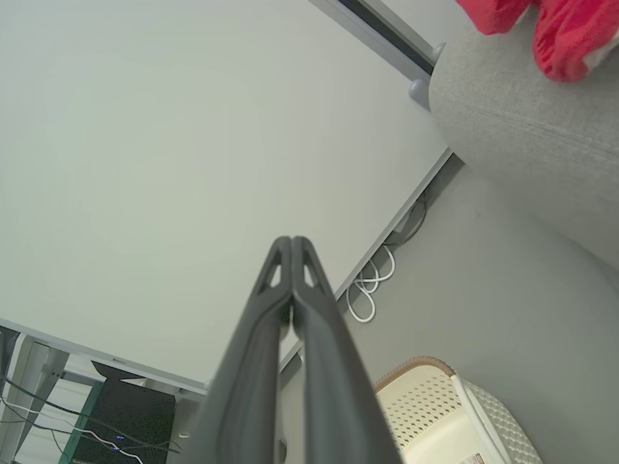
Is distance camera to the point at (543, 324) smaller than 20 cm?

No

For my depth test, please say which of the point at (62, 59) and the point at (398, 206) is the farther object.

The point at (398, 206)

What's the camera's distance to the point at (233, 190), in centimetres?

Around 67.7 cm

Tell me how far it is between the point at (62, 59) and the point at (4, 434). Give it in centimetres.

Around 110.9 cm

